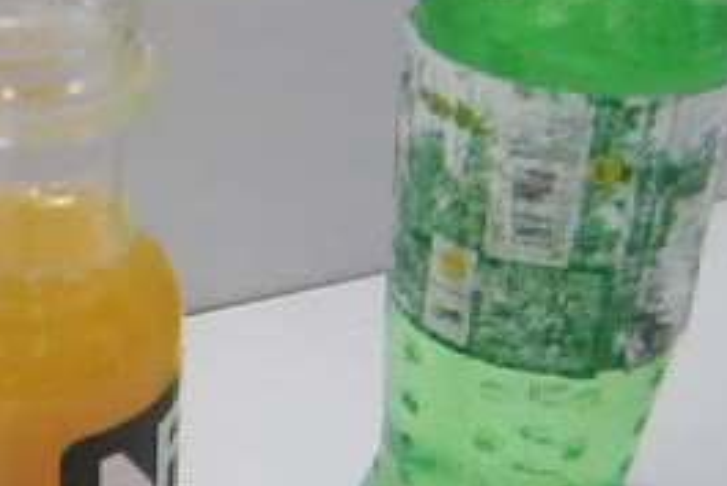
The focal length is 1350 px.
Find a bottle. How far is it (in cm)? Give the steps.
Location: (585, 20)
Edges: (400, 107), (715, 183)
Apparent span = √((715 - 400)² + (183 - 107)²) = 324 px
Actual span ≈ 5.9 cm
Distance from the camera = focal length × actual span / apparent span = 1350 × 5.9 / 324 = 24.6 cm
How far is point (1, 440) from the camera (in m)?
0.197
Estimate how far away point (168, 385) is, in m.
0.212
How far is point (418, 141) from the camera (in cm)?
26.3
